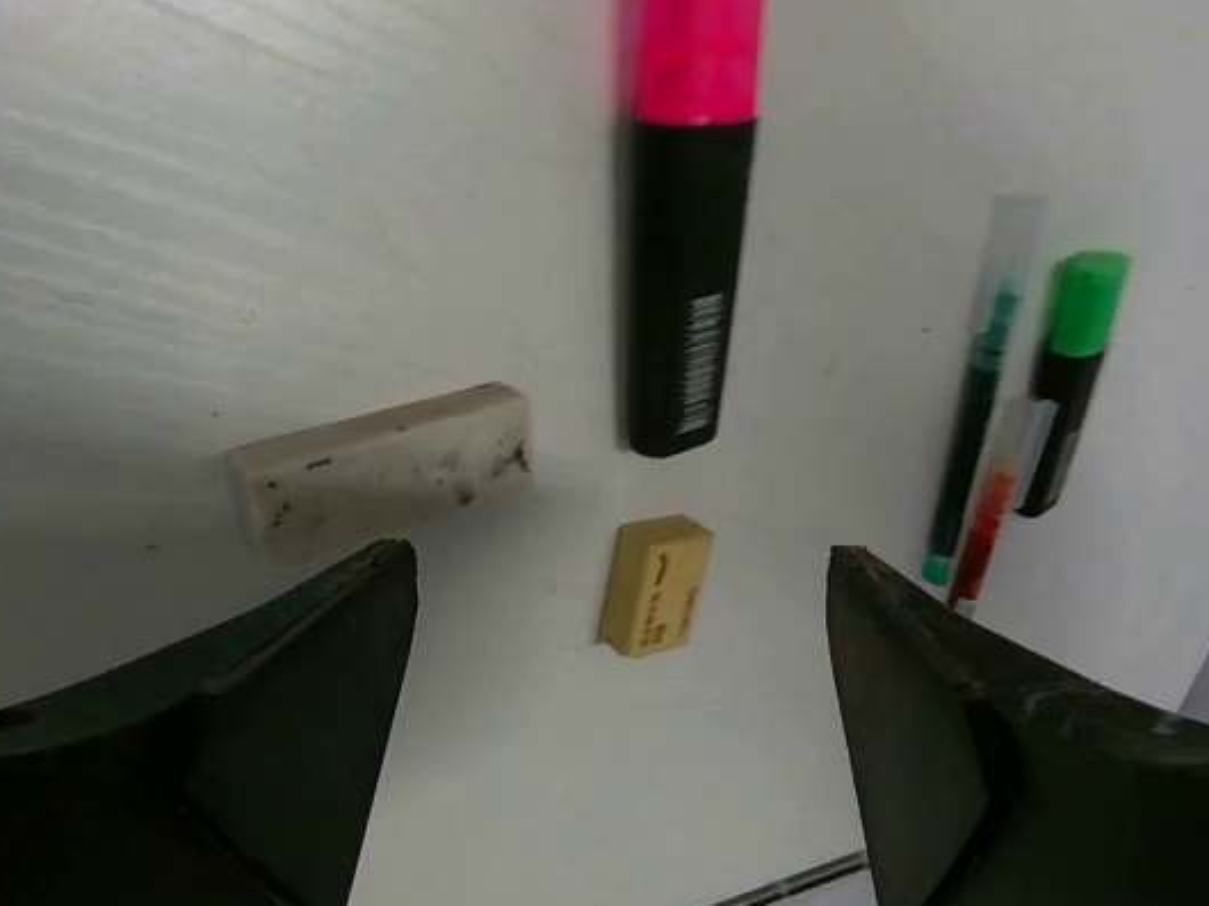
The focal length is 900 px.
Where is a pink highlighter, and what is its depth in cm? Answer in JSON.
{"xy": [694, 110], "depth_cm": 16.7}
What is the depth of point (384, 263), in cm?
15.5
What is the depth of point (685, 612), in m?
0.230
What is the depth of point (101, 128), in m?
0.122
